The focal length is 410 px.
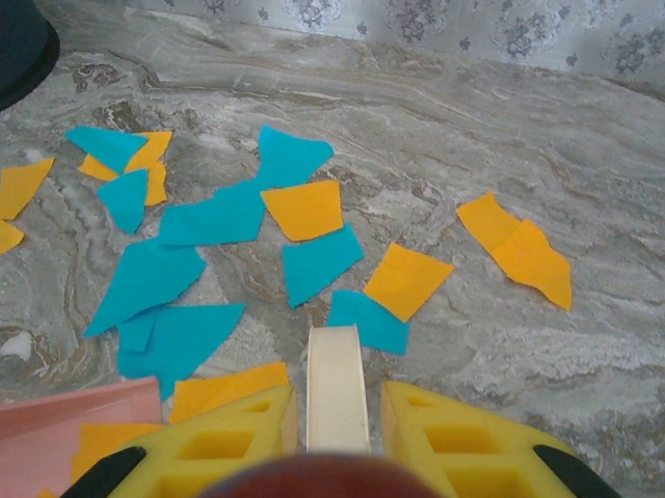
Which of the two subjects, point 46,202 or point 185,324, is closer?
point 185,324

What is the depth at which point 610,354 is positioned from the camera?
0.909 feet

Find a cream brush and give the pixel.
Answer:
(335,384)

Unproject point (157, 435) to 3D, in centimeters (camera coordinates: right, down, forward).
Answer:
(-2.9, 3.1, 6.6)

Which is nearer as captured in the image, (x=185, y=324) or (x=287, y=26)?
(x=185, y=324)

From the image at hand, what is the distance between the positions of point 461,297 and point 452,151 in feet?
0.491

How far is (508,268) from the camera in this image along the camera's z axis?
0.310 meters

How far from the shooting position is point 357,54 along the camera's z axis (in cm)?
45.5

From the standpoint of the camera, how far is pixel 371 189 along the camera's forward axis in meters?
0.349

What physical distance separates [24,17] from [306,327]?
1.377 feet

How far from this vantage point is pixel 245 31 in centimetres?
47.2

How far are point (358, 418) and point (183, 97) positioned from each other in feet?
1.331

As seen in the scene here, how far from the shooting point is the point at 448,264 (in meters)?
0.311

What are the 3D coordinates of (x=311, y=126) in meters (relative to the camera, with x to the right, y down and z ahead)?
(-0.022, -0.119, 0.389)

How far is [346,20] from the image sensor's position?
453mm

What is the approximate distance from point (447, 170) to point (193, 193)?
222 mm

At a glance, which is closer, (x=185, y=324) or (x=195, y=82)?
(x=185, y=324)

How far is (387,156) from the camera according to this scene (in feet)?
1.217
